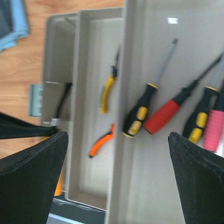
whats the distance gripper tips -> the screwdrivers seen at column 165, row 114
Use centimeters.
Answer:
13 centimeters
